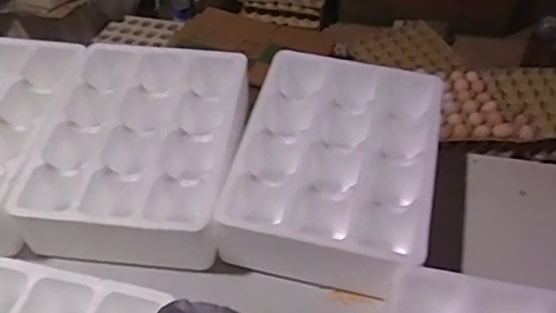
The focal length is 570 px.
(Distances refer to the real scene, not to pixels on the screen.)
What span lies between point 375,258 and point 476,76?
4.377ft

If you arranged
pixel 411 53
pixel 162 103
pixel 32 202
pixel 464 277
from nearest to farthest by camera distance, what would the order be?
pixel 464 277, pixel 32 202, pixel 162 103, pixel 411 53

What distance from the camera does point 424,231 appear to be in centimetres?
48.6

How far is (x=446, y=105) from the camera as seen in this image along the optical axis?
5.067 feet

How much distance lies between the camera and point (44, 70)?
0.641 meters

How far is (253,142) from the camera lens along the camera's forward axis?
0.563 meters

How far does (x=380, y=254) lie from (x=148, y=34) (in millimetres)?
1632

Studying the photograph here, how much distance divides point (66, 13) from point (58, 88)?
1.274 metres

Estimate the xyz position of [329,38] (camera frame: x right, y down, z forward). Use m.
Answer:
(0.179, -0.408, 1.961)

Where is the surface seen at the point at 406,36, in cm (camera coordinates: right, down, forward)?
(45.4, -42.3, 200.8)

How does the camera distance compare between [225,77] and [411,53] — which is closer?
[225,77]

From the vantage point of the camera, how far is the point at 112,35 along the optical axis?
6.480 feet

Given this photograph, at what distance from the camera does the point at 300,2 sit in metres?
2.100

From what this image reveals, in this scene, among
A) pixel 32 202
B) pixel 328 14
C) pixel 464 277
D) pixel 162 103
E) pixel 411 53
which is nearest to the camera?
pixel 464 277

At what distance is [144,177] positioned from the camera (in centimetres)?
53.8

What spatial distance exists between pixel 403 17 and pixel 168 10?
870mm

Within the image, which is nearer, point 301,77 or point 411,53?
point 301,77

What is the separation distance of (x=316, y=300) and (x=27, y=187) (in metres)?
0.286

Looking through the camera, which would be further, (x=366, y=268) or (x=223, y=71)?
(x=223, y=71)

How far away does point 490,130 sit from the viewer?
1478 millimetres

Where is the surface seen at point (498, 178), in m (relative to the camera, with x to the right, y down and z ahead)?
(0.241, 0.024, 0.621)

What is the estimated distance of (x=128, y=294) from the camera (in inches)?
17.80

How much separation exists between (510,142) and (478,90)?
0.725ft
